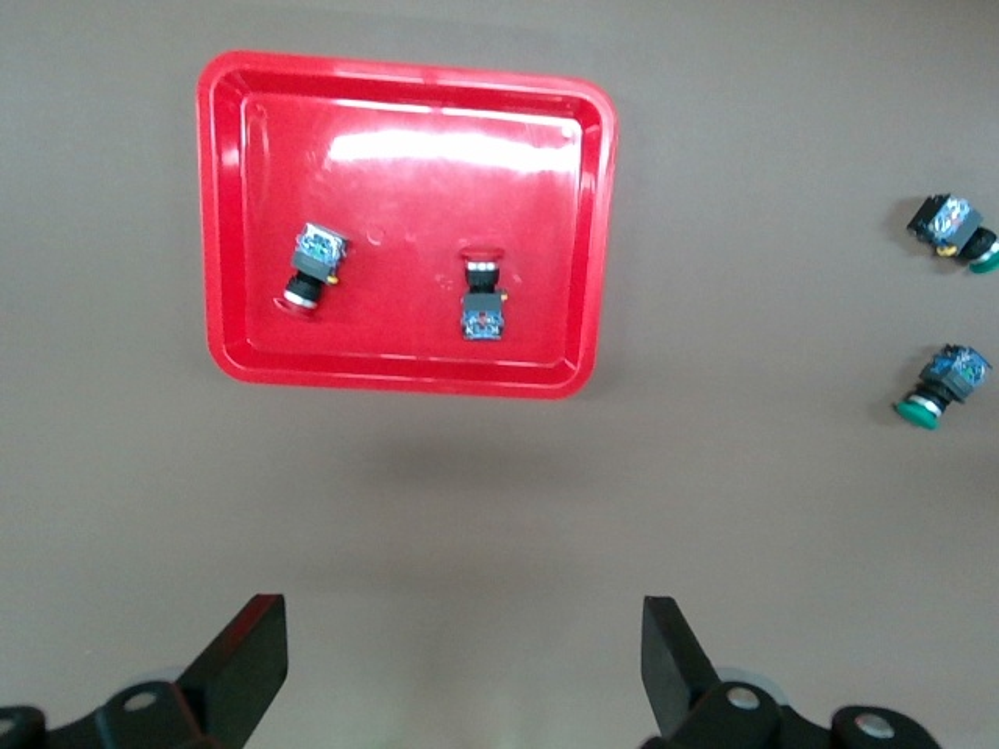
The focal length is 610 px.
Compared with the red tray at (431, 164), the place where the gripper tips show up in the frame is lower.
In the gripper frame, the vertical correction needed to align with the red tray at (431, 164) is 0.215 metres up.
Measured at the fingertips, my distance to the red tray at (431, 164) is 0.430 metres.
